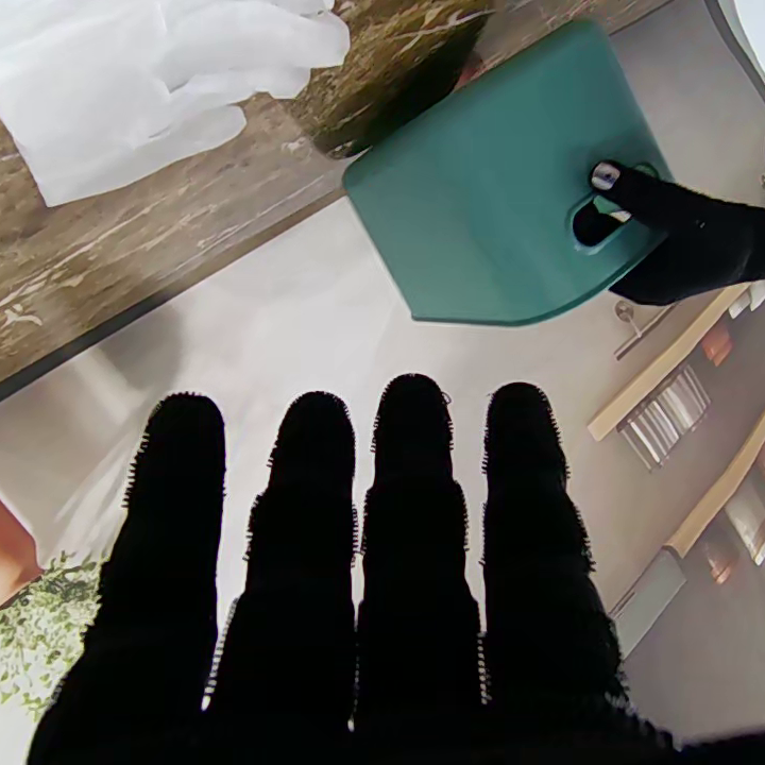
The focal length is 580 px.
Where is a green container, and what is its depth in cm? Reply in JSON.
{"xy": [466, 189], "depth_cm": 35.1}
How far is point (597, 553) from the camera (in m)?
0.753
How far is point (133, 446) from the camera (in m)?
0.563
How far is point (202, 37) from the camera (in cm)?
18.4
